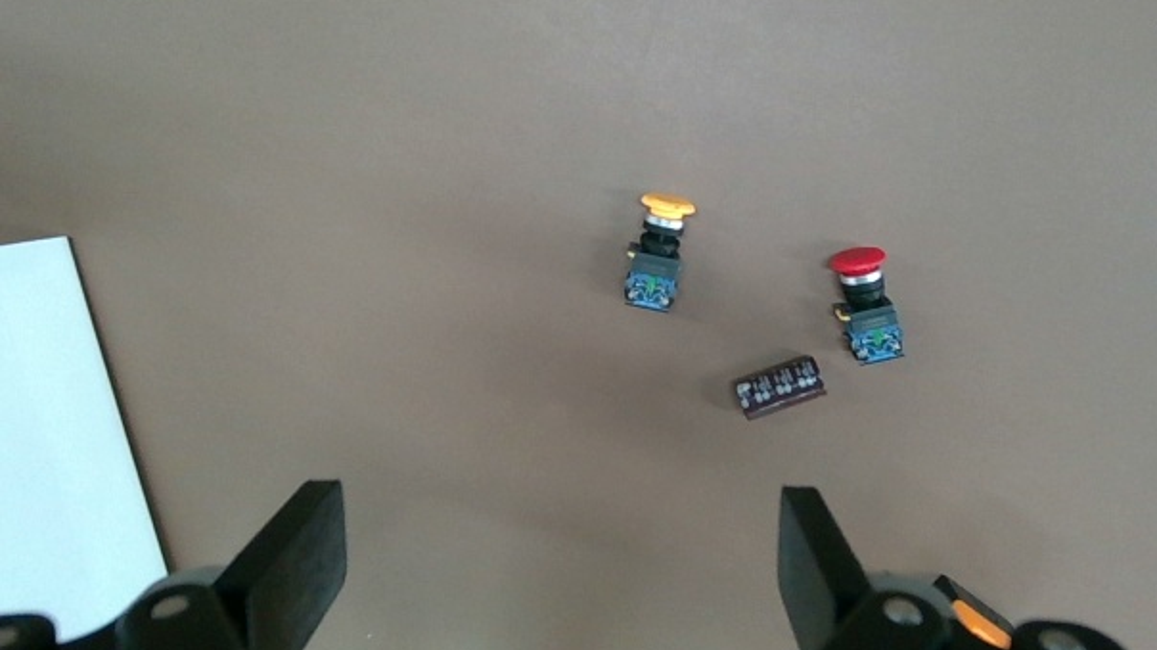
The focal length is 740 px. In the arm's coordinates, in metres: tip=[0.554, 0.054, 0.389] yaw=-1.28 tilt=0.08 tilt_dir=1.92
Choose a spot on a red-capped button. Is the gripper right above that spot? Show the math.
Red-capped button: at (853, 261)
Going straight down, the gripper lands at: (638, 257)
Gap right in the image ≈ 0.150 m
Gap up in the image ≈ -0.004 m
Image right, in the arm's axes = (cos(yaw), sin(yaw)) = (cos(-1.28), sin(-1.28)) = (0.287, -0.958)
Image up, in the arm's axes = (-sin(yaw), cos(yaw)) = (0.958, 0.287)
Move = gap right · image right + gap up · image up = 0.150 · (0.287, -0.958) + (-0.004) · (0.958, 0.287) = (0.039, -0.145) m
Target = tip + move = (0.554, 0.054) + (0.039, -0.145) = (0.593, -0.091) m
Length of the move = √(0.039² + (-0.145)²) = 0.150 m
Lined up (within 0.02 m)? 0.150 ≥ 0.02, so no
